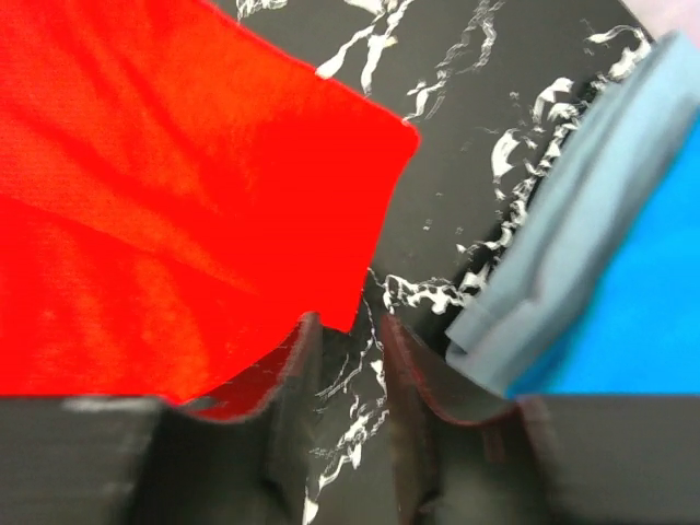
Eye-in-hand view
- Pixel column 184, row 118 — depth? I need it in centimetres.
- 19 cm from the camera.
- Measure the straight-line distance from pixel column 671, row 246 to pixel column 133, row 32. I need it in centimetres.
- Estimated: 25 cm.
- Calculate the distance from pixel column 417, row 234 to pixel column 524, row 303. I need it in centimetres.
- Roughly 6 cm in a straight line.
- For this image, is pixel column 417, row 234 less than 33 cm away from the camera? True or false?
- true
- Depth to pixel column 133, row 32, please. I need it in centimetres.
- Estimated at 18 cm.
